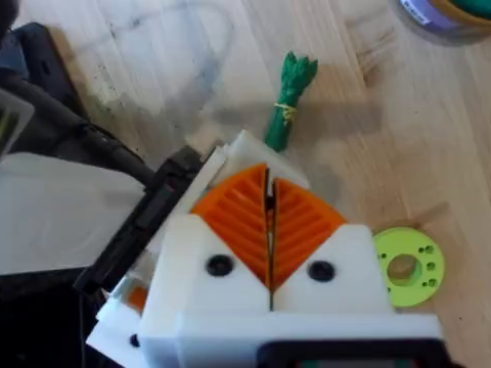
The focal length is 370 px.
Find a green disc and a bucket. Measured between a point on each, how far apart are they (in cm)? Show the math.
Green disc: pixel (403, 243), depth ~ 40.2 cm
Bucket: pixel (437, 14), depth ~ 31.3 cm
Gap in the image plane ~ 20.8 cm
Depth gap = 40.2 - 31.3 = 8.9 cm
Straight-line distance = sqrt(gap in the image plane**2 + depth gap**2) = sqrt(20.8**2 + 8.9**2) = 22.6 cm
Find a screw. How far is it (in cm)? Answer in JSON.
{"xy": [316, 271], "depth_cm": 13.7}
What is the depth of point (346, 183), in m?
0.410
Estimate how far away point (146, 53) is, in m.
0.391
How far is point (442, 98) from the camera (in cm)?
39.3
